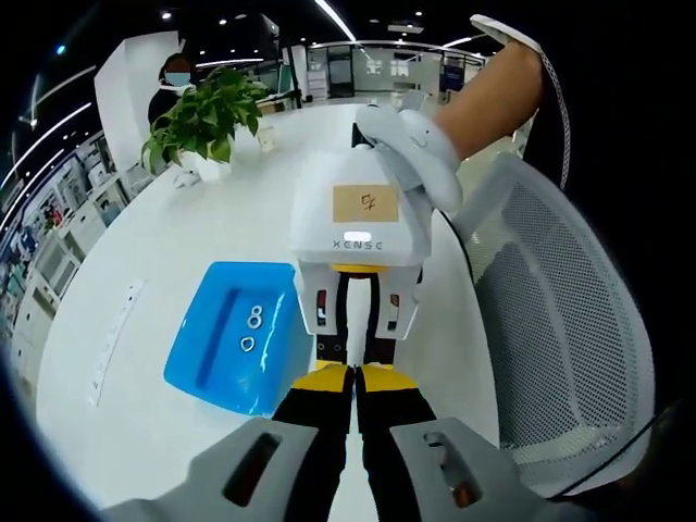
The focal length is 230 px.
How far off is the spot at pixel (521,287) from whoever took this picture? A rough figure will do.
Its depth is about 24cm.
how much farther is the spot at pixel (281,319) compared to the spot at pixel (306,232)
A rough figure will do.
13cm farther.
I'd like to know which is nearer the camera: the spot at pixel (201,348) or the spot at pixel (377,172).
It's the spot at pixel (377,172).
For this image, determine the depth of the spot at pixel (363,235). A rough figure will do.
Its depth is about 9cm.
